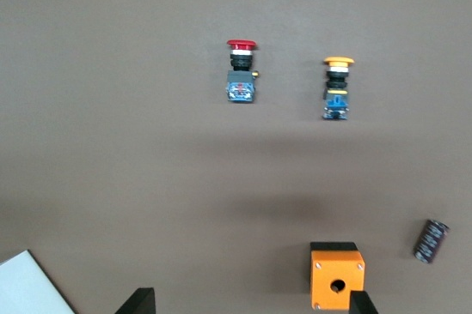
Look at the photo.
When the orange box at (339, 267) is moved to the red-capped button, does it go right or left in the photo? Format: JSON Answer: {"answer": "left"}
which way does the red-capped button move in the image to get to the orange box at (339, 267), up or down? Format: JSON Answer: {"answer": "down"}
